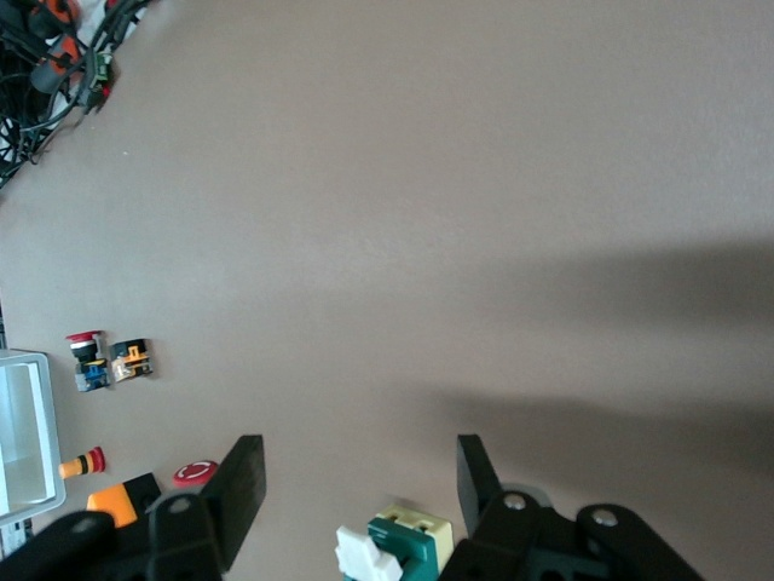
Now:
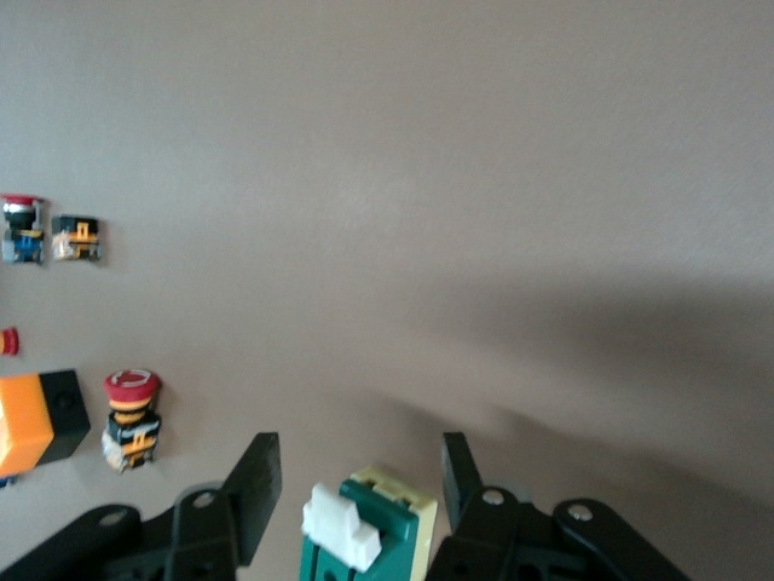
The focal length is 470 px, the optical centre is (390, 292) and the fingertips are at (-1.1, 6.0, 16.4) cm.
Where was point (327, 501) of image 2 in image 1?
[349, 540]
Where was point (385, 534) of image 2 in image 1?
[408, 558]
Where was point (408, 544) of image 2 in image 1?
[429, 563]
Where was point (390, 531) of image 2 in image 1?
[412, 556]
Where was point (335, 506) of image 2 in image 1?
[355, 542]
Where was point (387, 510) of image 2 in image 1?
[406, 537]
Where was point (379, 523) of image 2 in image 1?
[400, 550]
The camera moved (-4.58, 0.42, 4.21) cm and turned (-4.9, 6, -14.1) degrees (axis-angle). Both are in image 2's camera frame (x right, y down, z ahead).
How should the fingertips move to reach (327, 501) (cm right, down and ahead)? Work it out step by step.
Match in image 1: (349, 540)
Lens distortion: small
With the camera's turn undone = (349, 540) rotated by (4.9, -6, 14.1) degrees = (248, 473)
Shift in x = 248 - 327 = -79 px
Pixels from centre = 248 - 390 = -142 px
Depth = (focal length * move right - pixels from centre * move ahead) / shift = (470 * (-4.58) - (-142) * 4.21) / (-79) = (-2152.6 - (-597.82)) / (-79) = -1554.78 / (-79) = 19.7 cm
Right of the camera = (x - centre x) * depth / focal length = (327 - 390) * 19.7 / 470 = -2.6 cm
Down from the camera = (y - centre y) * depth / focal length = (501 - 292) * 19.7 / 470 = 8.8 cm
From the fingertips = (right, down, depth) - fingertips = (-2.6, 8.8, 19.7) - (-1.1, 6.0, 16.4) = (-1.5, 2.8, 3.3) cm
Between the fingers? no
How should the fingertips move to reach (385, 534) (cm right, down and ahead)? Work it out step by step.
Match in image 1: (408, 558)
Lens distortion: small
With the camera's turn undone = (408, 558) rotated by (4.9, -6, 14.1) degrees = (301, 500)
Shift in x = 301 - 385 = -84 px
Pixels from centre = 301 - 390 = -89 px
Depth = (focal length * move right - pixels from centre * move ahead) / shift = (470 * (-4.58) - (-89) * 4.21) / (-84) = (-2152.6 - (-374.69)) / (-84) = -1777.91 / (-84) = 21.2 cm
Right of the camera = (x - centre x) * depth / focal length = (385 - 390) * 21.2 / 470 = -0.2 cm
Down from the camera = (y - centre y) * depth / focal length = (534 - 292) * 21.2 / 470 = 10.9 cm
From the fingertips = (right, down, depth) - fingertips = (-0.2, 10.9, 21.2) - (-1.1, 6.0, 16.4) = (0.9, 4.9, 4.8) cm
Between the fingers? no
